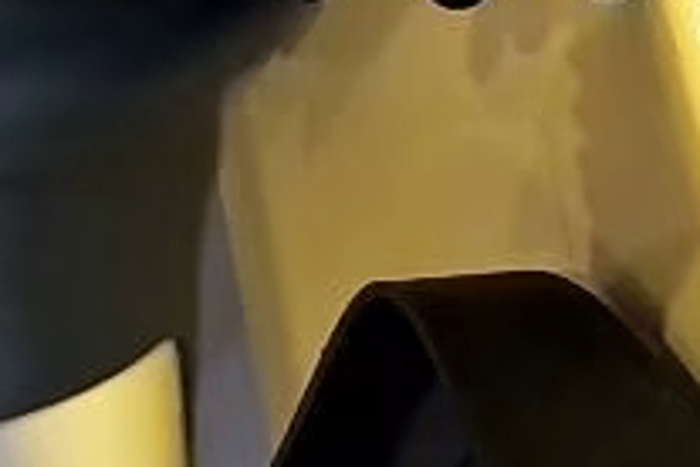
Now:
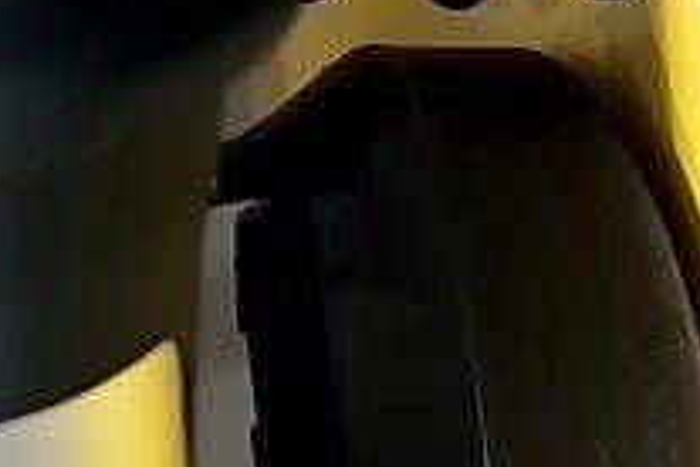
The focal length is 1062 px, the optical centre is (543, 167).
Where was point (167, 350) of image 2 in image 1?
on the gripper
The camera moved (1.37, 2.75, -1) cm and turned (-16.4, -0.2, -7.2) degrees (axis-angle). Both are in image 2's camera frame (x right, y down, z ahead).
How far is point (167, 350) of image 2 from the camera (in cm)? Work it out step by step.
Same point in image 1: it moves with the camera, so can't triangulate
Depth ~ 7.1 cm
